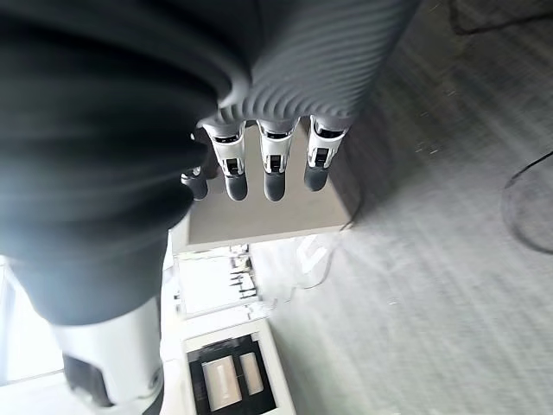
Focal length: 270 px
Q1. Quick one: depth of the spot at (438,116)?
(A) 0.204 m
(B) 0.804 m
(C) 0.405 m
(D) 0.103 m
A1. (B) 0.804 m

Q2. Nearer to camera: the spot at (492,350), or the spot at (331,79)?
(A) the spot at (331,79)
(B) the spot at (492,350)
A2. (A) the spot at (331,79)

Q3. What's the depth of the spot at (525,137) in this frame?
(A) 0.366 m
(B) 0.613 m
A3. (B) 0.613 m

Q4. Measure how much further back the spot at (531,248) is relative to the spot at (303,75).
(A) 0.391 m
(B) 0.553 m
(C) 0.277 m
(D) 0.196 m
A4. (B) 0.553 m

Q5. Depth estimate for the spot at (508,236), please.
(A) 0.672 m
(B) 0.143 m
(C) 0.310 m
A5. (A) 0.672 m

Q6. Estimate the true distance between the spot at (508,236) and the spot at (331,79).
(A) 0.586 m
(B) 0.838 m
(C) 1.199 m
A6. (B) 0.838 m

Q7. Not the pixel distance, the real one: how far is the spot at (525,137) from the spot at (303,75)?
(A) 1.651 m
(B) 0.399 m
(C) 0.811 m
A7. (C) 0.811 m

